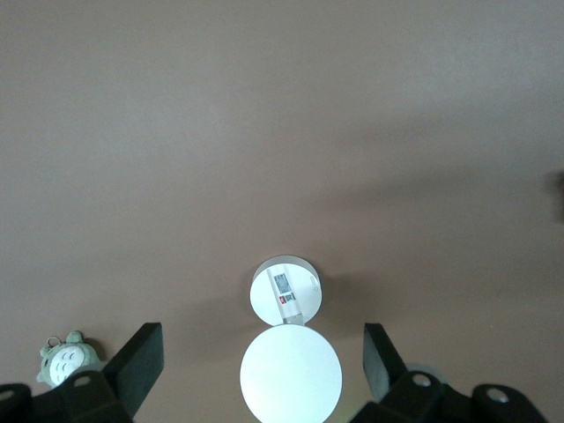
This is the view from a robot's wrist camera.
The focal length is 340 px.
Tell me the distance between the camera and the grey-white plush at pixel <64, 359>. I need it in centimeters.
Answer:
57.4
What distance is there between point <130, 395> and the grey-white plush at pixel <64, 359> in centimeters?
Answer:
58.0
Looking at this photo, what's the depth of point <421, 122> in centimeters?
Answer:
52.4
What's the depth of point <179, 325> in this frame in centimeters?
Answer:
61.7
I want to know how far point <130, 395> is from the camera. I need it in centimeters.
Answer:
12.2
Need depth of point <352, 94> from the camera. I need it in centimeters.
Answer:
51.5
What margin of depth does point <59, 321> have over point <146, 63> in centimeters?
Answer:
10.9
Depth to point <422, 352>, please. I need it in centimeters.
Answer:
62.6
